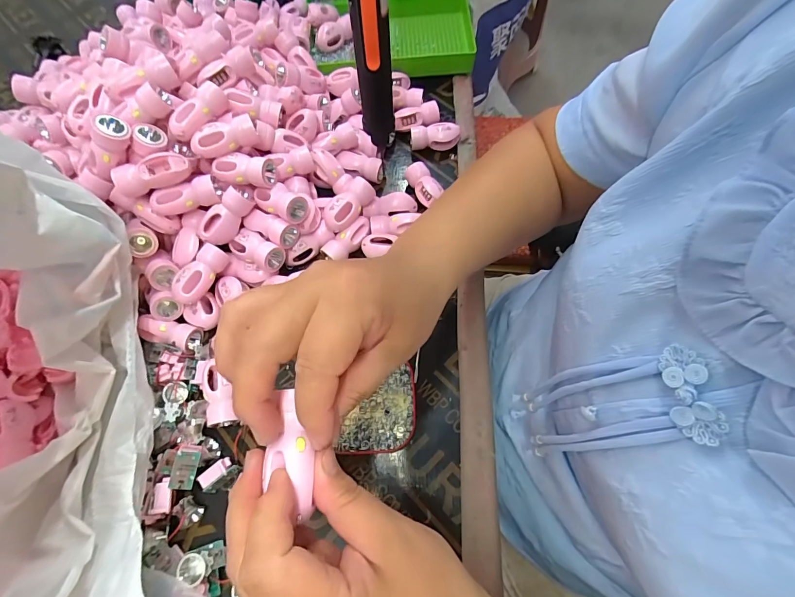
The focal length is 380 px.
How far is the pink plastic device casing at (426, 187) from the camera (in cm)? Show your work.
Opposite edges: (408, 166), (435, 200)
Physical size: about 5.5 cm
Size in pixels = sqrt((435 - 408)^2 + (200 - 166)^2) = 43 px
Depth = focal length * physical size / size in pixels = 380 * 5.5 / 43 = 48.6 cm
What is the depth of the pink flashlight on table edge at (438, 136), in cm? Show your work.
Opposite edges: (410, 136), (460, 136)
Physical size: about 6.7 cm
Size in pixels = 460 - 410 = 50 px
Depth = focal length * physical size / size in pixels = 380 * 6.7 / 50 = 50.9 cm
